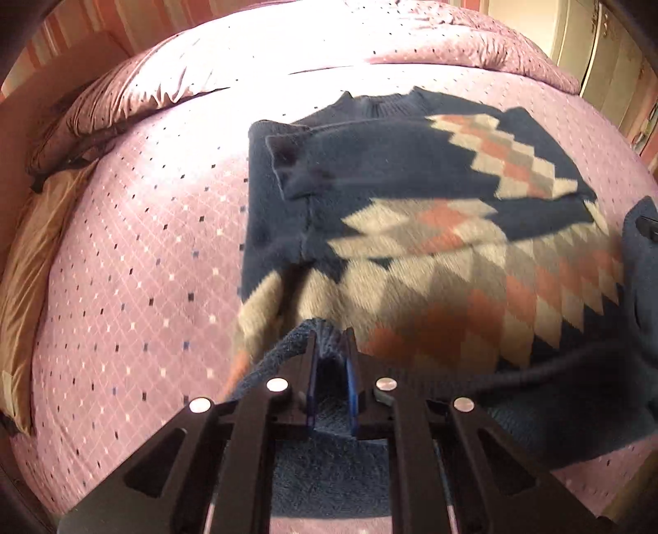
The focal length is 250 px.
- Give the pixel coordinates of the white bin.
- No white bin visible.
- What depth would a depth sensor at the camera report for the small navy knit sweater at <370, 197>?
- 20.9 cm.
- Locate a pink patterned bedspread and estimate the distance from the camera (centimeters).
- <144, 267>, 23.4 cm
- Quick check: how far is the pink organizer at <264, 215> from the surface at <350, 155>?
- No pink organizer in view.
